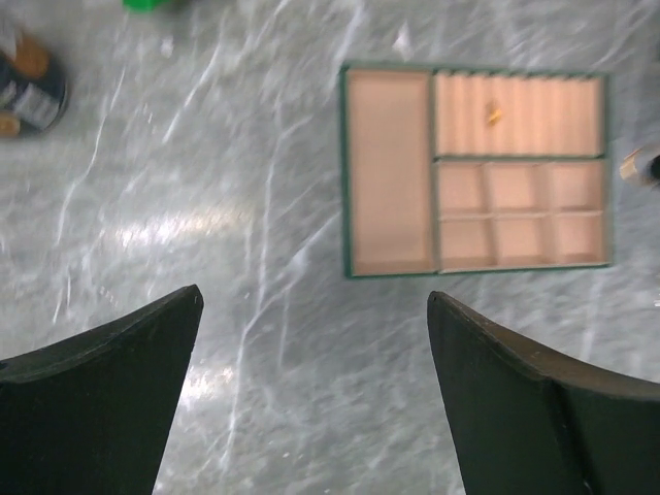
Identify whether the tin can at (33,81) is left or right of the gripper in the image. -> left
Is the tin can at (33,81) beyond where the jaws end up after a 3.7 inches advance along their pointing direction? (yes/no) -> yes
